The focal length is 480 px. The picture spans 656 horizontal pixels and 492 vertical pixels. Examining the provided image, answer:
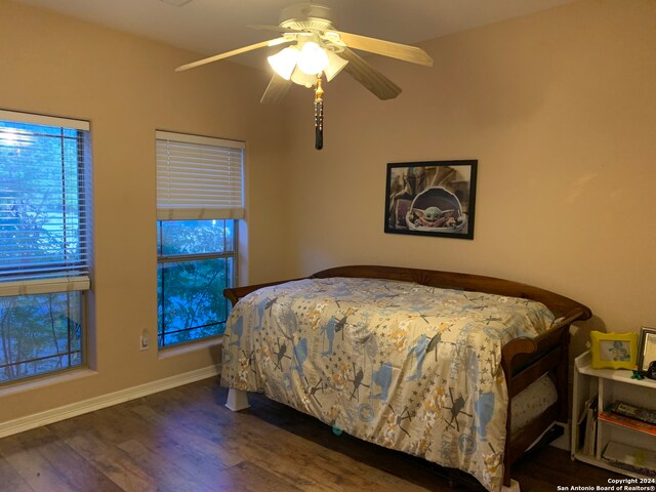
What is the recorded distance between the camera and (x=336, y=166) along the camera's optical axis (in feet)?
12.8

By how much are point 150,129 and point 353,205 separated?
1586 millimetres

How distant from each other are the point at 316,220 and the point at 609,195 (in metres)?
2.19

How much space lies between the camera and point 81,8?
9.30ft

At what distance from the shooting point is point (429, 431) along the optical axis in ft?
7.20

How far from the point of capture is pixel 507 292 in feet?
9.74

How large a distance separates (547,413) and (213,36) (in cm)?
309

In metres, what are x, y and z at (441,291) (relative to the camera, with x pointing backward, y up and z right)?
(-2.97, -0.28, 0.70)

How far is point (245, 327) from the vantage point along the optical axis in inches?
119

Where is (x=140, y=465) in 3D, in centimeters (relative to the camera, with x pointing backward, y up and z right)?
(-247, -113, -96)

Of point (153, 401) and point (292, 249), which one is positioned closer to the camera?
point (153, 401)

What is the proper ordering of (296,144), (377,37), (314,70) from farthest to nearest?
1. (296,144)
2. (377,37)
3. (314,70)

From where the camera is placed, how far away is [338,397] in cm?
254

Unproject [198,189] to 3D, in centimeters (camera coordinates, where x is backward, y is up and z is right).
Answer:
(-374, 44, -100)

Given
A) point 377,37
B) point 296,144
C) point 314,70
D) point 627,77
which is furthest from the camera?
point 296,144

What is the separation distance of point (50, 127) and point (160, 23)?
3.09 ft

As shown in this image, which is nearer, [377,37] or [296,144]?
[377,37]

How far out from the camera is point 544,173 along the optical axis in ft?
9.36

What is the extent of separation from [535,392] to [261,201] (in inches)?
102

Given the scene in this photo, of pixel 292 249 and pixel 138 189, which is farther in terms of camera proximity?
pixel 292 249

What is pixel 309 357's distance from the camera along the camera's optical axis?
267 centimetres

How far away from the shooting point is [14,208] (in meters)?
2.87

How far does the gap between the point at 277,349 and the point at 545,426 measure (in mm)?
1511
